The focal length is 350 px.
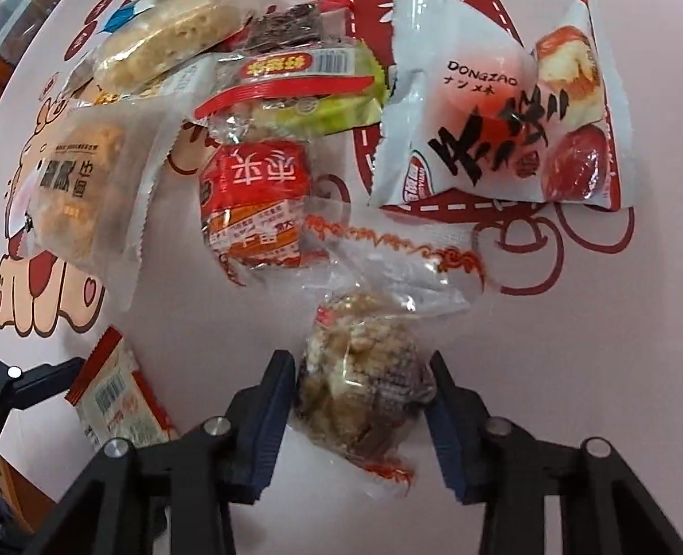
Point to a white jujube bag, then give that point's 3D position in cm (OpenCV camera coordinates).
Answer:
(503, 114), at (4.8, -4.8, 8.8)

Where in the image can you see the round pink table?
(670, 304)

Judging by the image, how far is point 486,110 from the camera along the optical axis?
0.294ft

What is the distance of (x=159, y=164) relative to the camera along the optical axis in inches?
5.63

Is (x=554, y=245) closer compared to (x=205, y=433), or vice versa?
(x=205, y=433)

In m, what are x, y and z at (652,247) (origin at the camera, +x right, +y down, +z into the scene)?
(0.137, -0.012, 0.109)

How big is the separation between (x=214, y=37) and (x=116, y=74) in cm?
6.4

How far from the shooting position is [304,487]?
5.02 inches

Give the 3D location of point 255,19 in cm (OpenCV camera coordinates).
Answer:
(-4.8, -13.7, 14.6)

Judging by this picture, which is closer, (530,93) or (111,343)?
(530,93)

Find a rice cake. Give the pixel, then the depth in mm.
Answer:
[165,40], 136 mm

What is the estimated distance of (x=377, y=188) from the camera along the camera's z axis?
12.7cm

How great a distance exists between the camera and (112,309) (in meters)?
0.163

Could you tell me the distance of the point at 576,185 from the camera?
10.5 centimetres

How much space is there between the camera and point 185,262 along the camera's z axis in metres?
0.155

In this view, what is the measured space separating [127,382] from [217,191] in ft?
0.341

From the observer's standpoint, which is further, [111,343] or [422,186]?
[111,343]

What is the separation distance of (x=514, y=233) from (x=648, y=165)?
8.8 cm

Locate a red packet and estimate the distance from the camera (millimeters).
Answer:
(255, 203), 118 millimeters

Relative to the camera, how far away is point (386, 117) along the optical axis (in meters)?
0.116

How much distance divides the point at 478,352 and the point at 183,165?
0.546 ft
